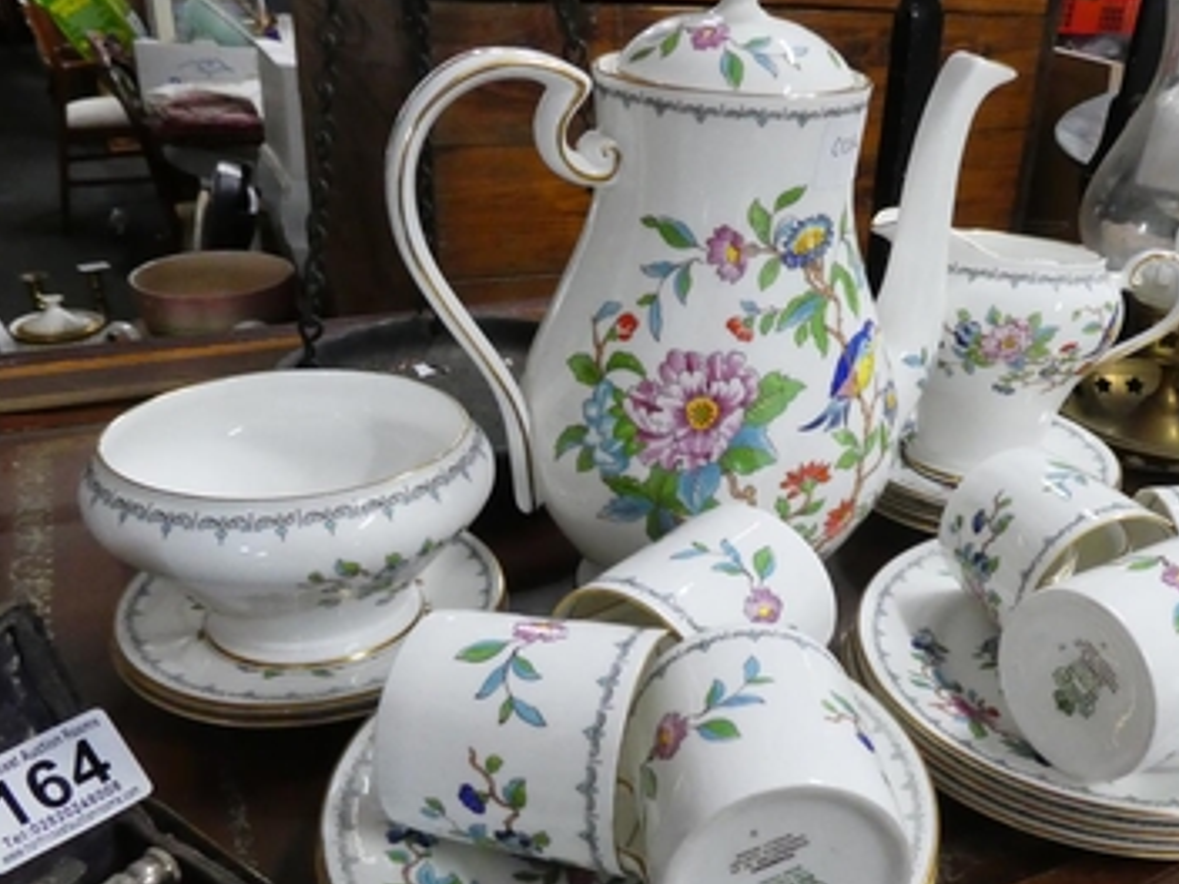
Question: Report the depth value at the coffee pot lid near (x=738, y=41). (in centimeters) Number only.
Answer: 55.3

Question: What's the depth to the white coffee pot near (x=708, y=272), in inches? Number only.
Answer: 22.5

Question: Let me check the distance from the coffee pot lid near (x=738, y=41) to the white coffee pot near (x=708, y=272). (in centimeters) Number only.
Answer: 8.0

